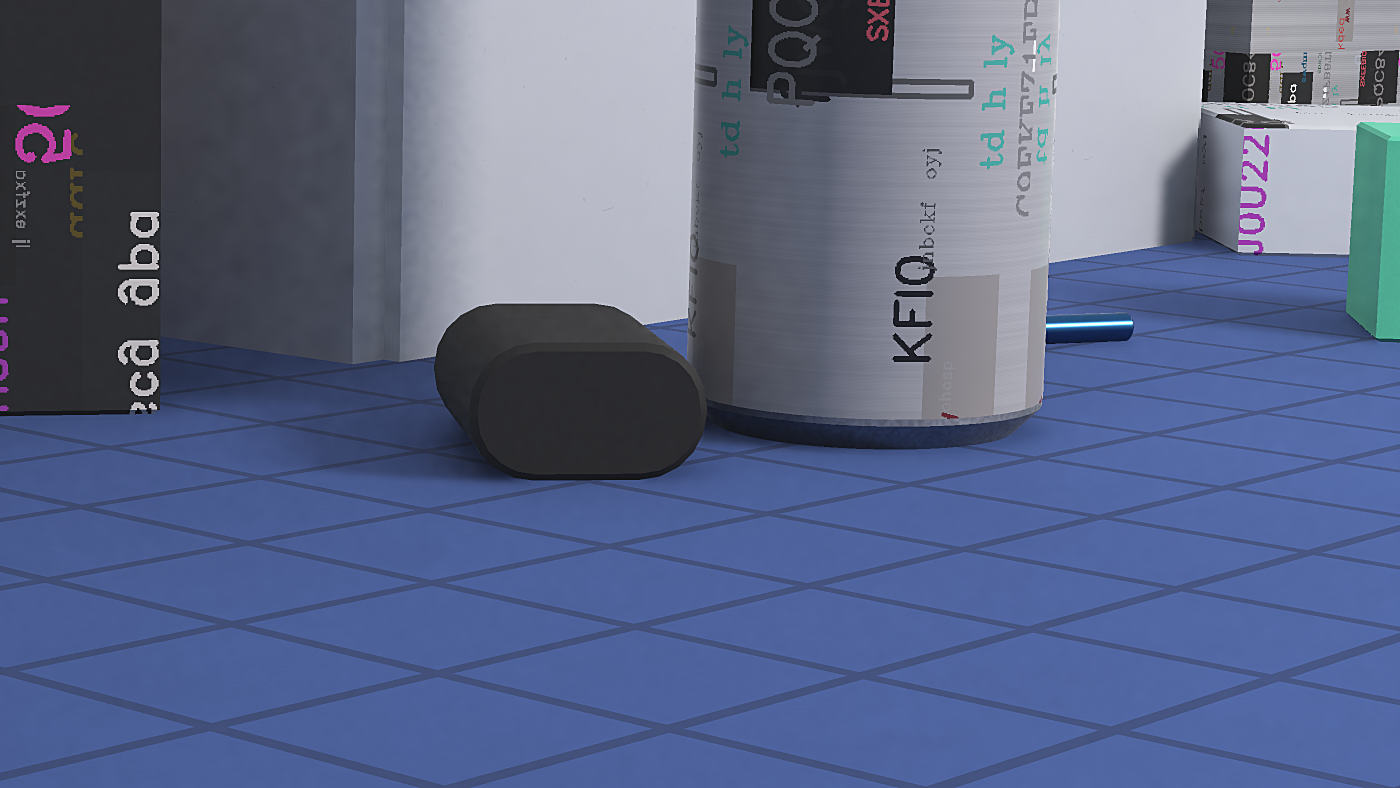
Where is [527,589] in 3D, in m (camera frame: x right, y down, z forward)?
(-0.020, 0.022, 0.381)

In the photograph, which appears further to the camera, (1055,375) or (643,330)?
(1055,375)

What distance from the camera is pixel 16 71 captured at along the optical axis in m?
0.479

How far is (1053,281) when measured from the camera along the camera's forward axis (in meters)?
0.686

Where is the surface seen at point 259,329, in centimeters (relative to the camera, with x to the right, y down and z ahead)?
(-7.3, -1.1, 55.8)

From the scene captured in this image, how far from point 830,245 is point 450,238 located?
10.5 centimetres

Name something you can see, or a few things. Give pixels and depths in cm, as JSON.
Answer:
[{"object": "charger", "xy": [569, 392], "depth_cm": 44.6}]

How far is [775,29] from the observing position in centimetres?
47.1

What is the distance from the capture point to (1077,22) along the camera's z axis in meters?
0.716

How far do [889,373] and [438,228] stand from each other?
0.110 metres

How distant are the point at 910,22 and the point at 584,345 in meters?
0.067

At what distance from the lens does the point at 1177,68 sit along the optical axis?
75.4cm

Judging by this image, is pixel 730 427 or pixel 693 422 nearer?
pixel 693 422

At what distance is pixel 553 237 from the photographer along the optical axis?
580 millimetres

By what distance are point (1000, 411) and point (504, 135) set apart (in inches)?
4.80

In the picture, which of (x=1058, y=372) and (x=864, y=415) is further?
(x=1058, y=372)

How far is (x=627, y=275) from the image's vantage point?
59.8 cm

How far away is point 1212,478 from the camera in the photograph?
46.4cm
